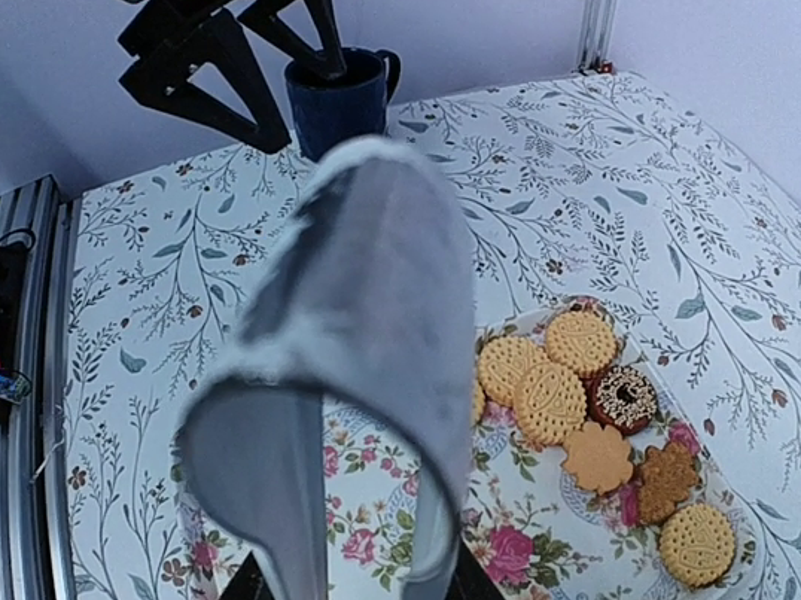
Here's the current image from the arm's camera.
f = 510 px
If the picture were gradually cropped from its left side, which of the dark blue cup at (341, 109) or the brown cookie at (669, 477) would survive longer?
=> The brown cookie.
From the camera's perspective, is 'to the right of the dark blue cup at (341, 109)' a wrong description of where the brown cookie at (669, 477) is?
=> No.
If arms enter from the left and right edges of the photo and the nearer arm always does the grasp, should the left arm take the floral tray at (569, 556)?
=> No.
If you cropped rows off the top of the photo one at a time, which of the brown cookie at (669, 477) or the dark blue cup at (341, 109) would disappear first?
=> The dark blue cup.
